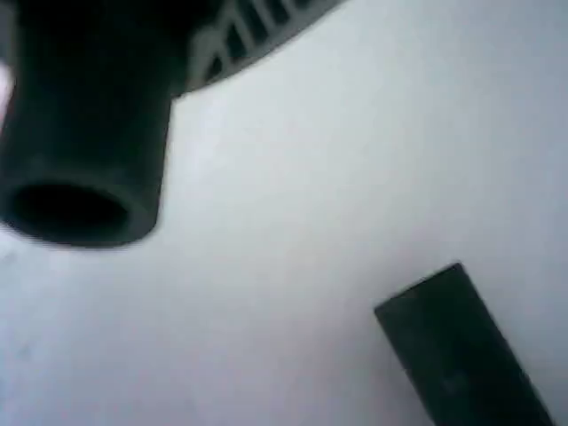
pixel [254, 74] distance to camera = 17.6 cm
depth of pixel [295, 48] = 17.5 cm
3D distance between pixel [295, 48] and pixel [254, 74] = 2.1 cm
